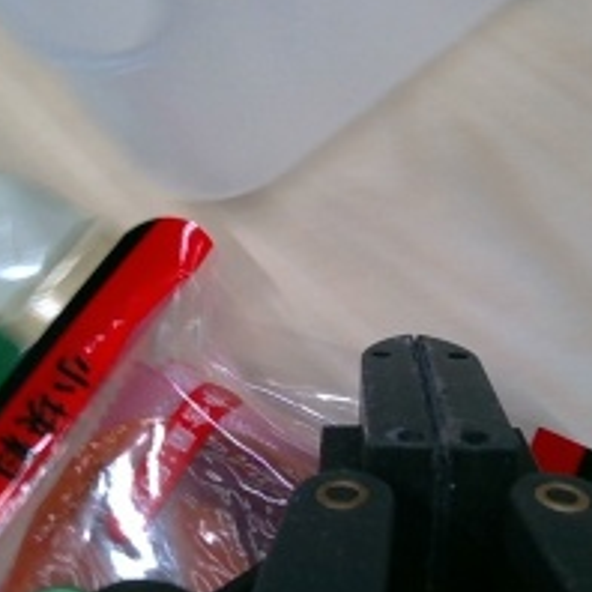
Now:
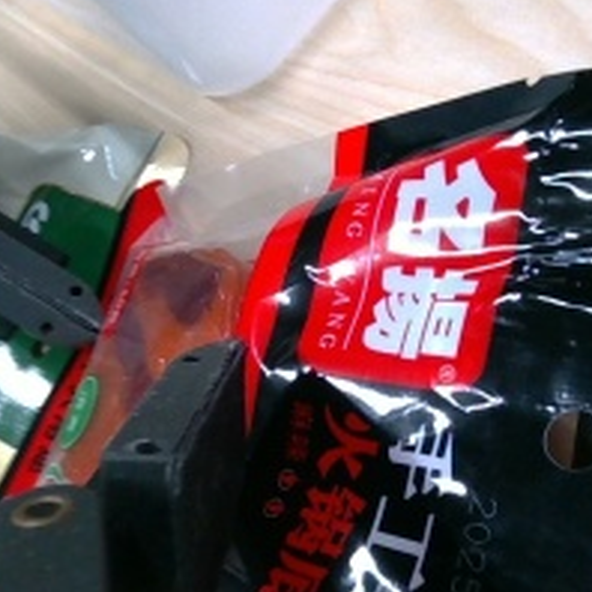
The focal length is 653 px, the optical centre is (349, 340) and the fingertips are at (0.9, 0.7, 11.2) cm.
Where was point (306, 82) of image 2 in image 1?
[306, 208]
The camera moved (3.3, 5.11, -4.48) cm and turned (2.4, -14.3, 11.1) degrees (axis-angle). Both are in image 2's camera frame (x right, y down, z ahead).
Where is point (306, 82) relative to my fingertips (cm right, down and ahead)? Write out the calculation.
Same point in image 1: (306, 208)
Lens distortion: small
Without the rotation = (306, 208) rotated by (-2.4, 14.3, -11.1) degrees = (447, 230)
Shift in y = 230 − 82 = 148 px
Pixels from centre = 230 − 340 = -110 px
Depth = (focal length × move down − pixels from centre × move ahead) ÷ shift = (653 × 5.11 − (-110) × (-4.48)) ÷ 148 = (3336.83 − 492.8) ÷ 148 = 2844.03 ÷ 148 = 19.2 cm
Right of the camera = (x − centre x) × depth ÷ focal length = (306 − 349) × 19.2 ÷ 653 = -1.3 cm
Down from the camera = (y − centre y) × depth ÷ focal length = (82 − 340) × 19.2 ÷ 653 = -7.6 cm
From the fingertips = (right, down, depth) − fingertips = (-1.3, -7.6, 19.2) − (0.9, 0.7, 11.2) = (-2.2, -8.3, 8.0) cm
Is that point where the fingertips would close? no
